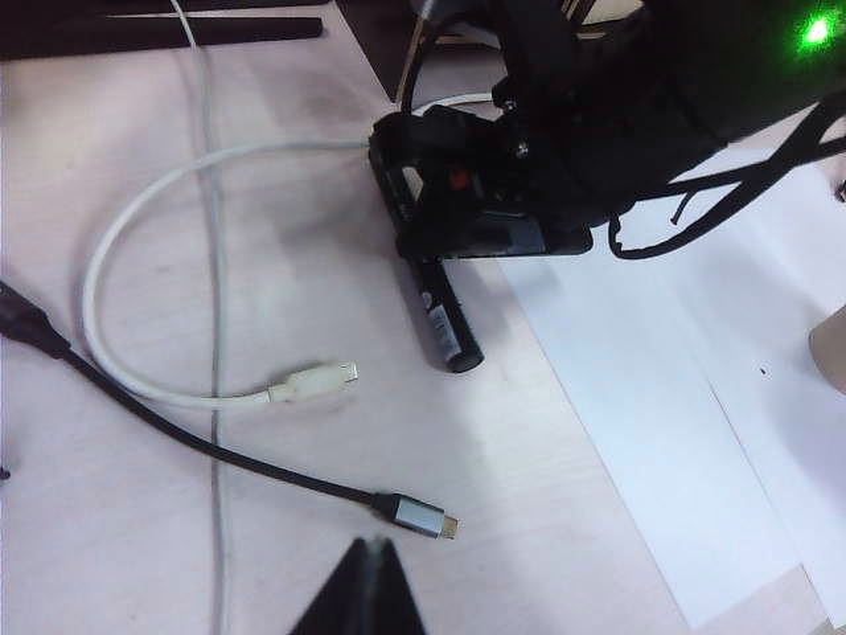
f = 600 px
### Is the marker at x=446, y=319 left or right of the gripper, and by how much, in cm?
1.3 centimetres right

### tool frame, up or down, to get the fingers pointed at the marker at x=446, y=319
down

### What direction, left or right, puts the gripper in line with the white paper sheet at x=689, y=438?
right

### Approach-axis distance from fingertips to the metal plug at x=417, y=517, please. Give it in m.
0.110 metres

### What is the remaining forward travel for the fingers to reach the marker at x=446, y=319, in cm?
18.5 centimetres

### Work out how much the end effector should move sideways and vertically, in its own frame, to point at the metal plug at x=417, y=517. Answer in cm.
0.1 centimetres right; 11.0 centimetres down

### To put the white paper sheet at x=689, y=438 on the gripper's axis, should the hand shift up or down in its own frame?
down

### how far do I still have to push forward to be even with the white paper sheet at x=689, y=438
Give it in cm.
17.8 centimetres

